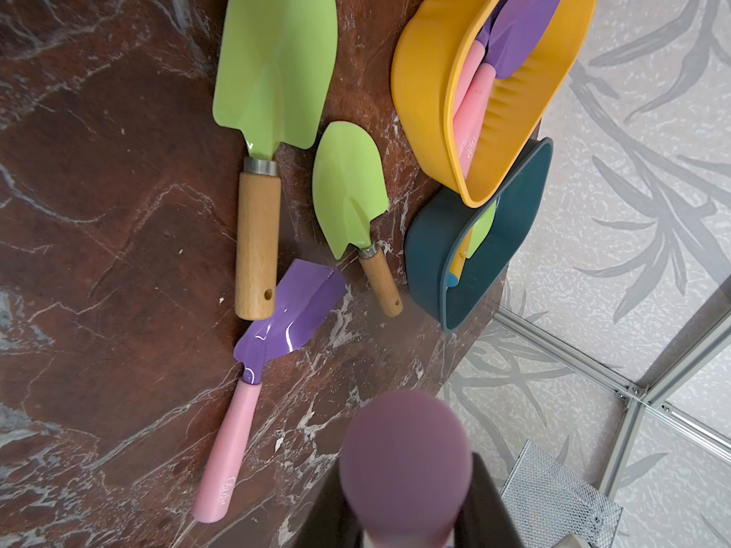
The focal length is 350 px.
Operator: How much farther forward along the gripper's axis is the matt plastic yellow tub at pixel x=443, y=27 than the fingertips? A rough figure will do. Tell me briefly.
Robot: Close to 8 inches.
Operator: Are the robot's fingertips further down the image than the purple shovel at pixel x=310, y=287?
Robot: Yes.
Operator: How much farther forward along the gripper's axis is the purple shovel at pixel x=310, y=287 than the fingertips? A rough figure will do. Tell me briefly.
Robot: Close to 7 inches.
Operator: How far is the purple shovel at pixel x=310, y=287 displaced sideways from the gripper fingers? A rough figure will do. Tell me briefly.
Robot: 3 inches to the left.
